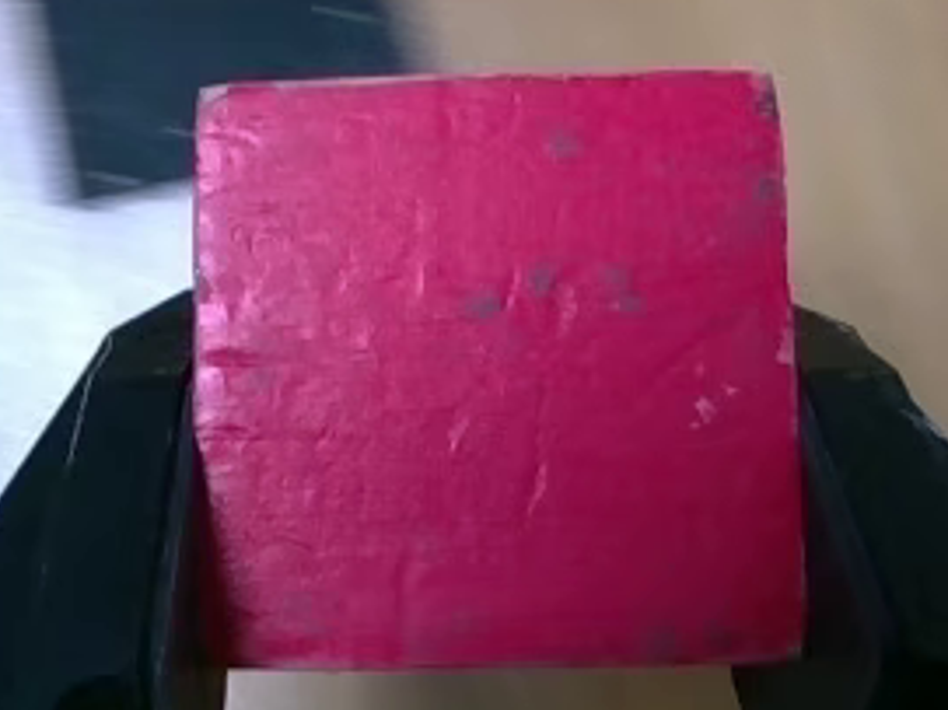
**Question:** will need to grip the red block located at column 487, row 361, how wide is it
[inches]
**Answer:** 1.6

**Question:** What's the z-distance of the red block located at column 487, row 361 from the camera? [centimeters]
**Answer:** 9.2

